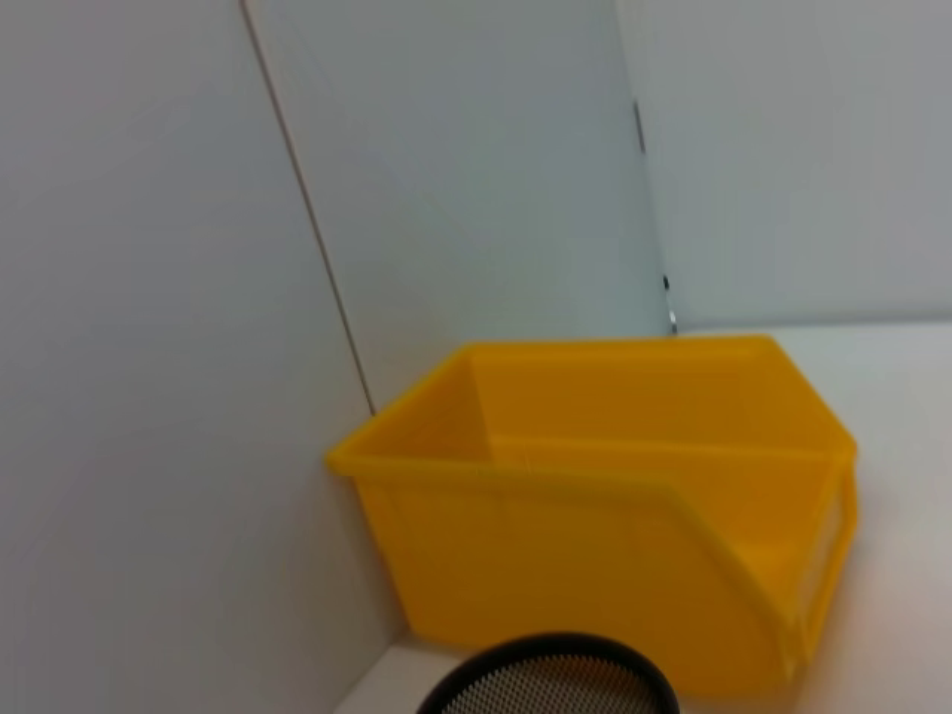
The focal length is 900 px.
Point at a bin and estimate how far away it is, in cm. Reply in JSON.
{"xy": [625, 505], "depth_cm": 36.4}
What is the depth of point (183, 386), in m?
0.381
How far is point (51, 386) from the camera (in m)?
0.333
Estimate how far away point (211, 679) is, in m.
0.395
